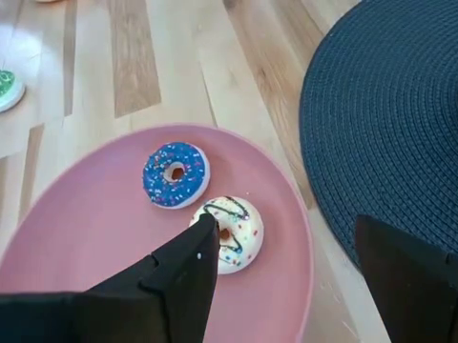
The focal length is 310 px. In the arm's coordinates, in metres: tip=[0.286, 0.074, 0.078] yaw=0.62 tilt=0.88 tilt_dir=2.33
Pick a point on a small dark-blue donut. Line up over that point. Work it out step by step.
Small dark-blue donut: pixel (175, 175)
Spot straight below the gripper: (297, 273)
Gap right in the picture ≈ -0.080 m
Gap up in the picture ≈ 0.066 m
Picture right, in the arm's axes = (cos(yaw), sin(yaw)) = (cos(0.62), sin(0.62)) = (0.814, 0.581)
Picture up, in the arm's axes = (-sin(yaw), cos(yaw)) = (-0.581, 0.814)
Move = gap right * picture right + gap up * picture up = -0.080 * (0.814, 0.581) + 0.066 * (-0.581, 0.814) = (-0.103, 0.007) m
New position = tip + move = (0.286, 0.074) + (-0.103, 0.007) = (0.183, 0.081) m
Length of the move = sqrt((-0.103)^2 + 0.007^2) = 0.103 m
Lined up to begin with (within 0.02 m)? 0.103 >= 0.02, so no
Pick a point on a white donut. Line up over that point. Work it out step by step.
White donut: pixel (229, 233)
Spot straight below the gripper: (297, 273)
Gap right in the picture ≈ -0.040 m
Gap up in the picture ≈ 0.023 m
Picture right, in the arm's axes = (cos(yaw), sin(yaw)) = (cos(0.62), sin(0.62)) = (0.814, 0.581)
Picture up, in the arm's axes = (-sin(yaw), cos(yaw)) = (-0.581, 0.814)
Move = gap right * picture right + gap up * picture up = -0.040 * (0.814, 0.581) + 0.023 * (-0.581, 0.814) = (-0.046, -0.005) m
New position = tip + move = (0.286, 0.074) + (-0.046, -0.005) = (0.240, 0.069) m
Length of the move = sqrt((-0.046)^2 + (-0.005)^2) = 0.046 m
Lined up to begin with (within 0.02 m)? 0.046 >= 0.02, so no
